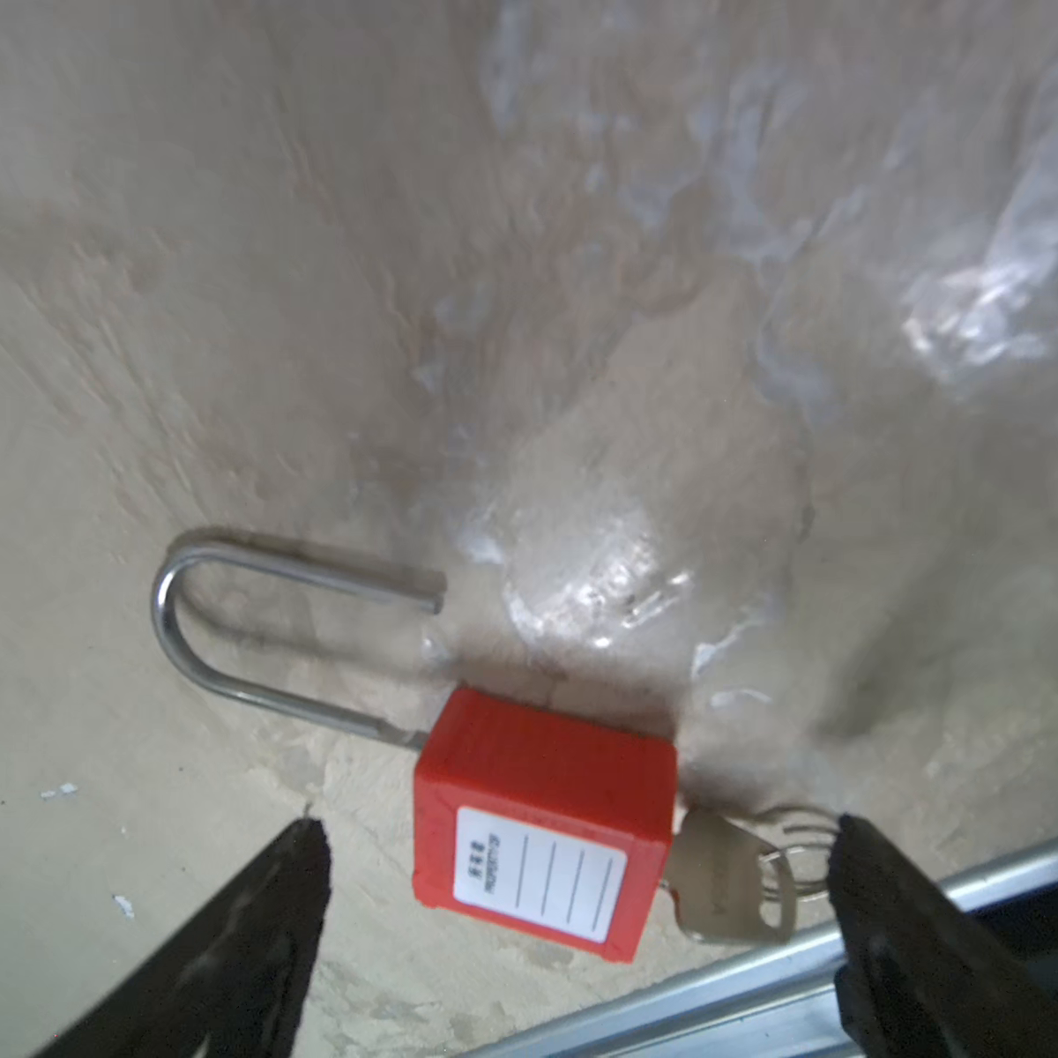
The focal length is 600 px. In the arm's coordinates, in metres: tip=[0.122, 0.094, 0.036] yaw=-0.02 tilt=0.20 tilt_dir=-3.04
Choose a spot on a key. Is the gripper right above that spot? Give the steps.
Key: pixel (715, 865)
Going straight down, the gripper lands at: (581, 822)
Error right in the image ≈ 0.024 m
Error up in the image ≈ -0.018 m
Image right, in the arm's axes = (cos(yaw), sin(yaw)) = (cos(-0.02), sin(-0.02)) = (1.000, -0.020)
Image up, in the arm's axes = (-sin(yaw), cos(yaw)) = (0.020, 1.000)
Move = error right · image right + error up · image up = 0.024 · (1.000, -0.020) + (-0.018) · (0.020, 1.000) = (0.024, -0.018) m
New position = tip + move = (0.122, 0.094) + (0.024, -0.018) = (0.146, 0.076) m
Length of the move = √(0.024² + (-0.018)²) = 0.030 m
Lined up (within 0.02 m)? 0.030 ≥ 0.02, so no
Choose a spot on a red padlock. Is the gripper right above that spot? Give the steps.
Red padlock: pixel (545, 795)
Going straight down, the gripper lands at: (581, 822)
Error right in the image ≈ -0.006 m
Error up in the image ≈ 0.003 m
Image right, in the arm's axes = (cos(yaw), sin(yaw)) = (cos(-0.02), sin(-0.02)) = (1.000, -0.020)
Image up, in the arm's axes = (-sin(yaw), cos(yaw)) = (0.020, 1.000)
Move = error right · image right + error up · image up = -0.006 · (1.000, -0.020) + 0.003 · (0.020, 1.000) = (-0.006, 0.003) m
New position = tip + move = (0.122, 0.094) + (-0.006, 0.003) = (0.116, 0.097) m
Length of the move = √((-0.006)² + 0.003²) = 0.007 m
Lined up (within 0.02 m)? 0.007 < 0.02, so yes
